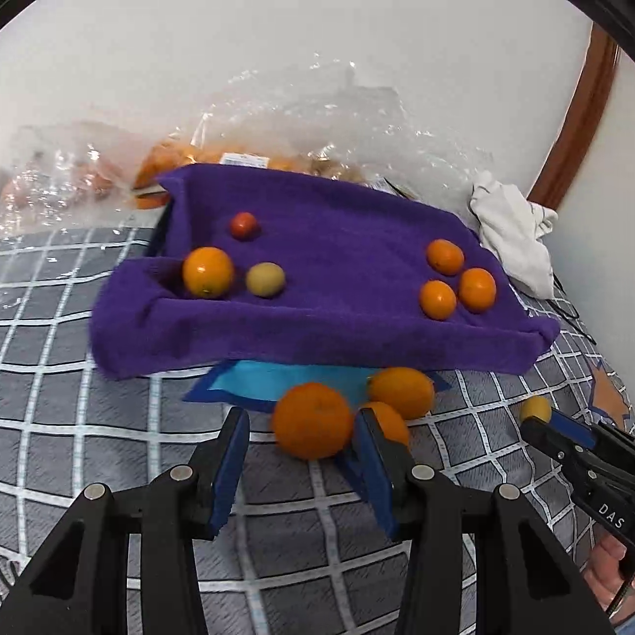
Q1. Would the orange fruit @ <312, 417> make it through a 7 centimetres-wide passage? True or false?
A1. True

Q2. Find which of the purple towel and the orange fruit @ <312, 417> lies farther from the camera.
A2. purple towel

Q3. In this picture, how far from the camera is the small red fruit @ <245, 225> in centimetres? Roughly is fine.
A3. 23

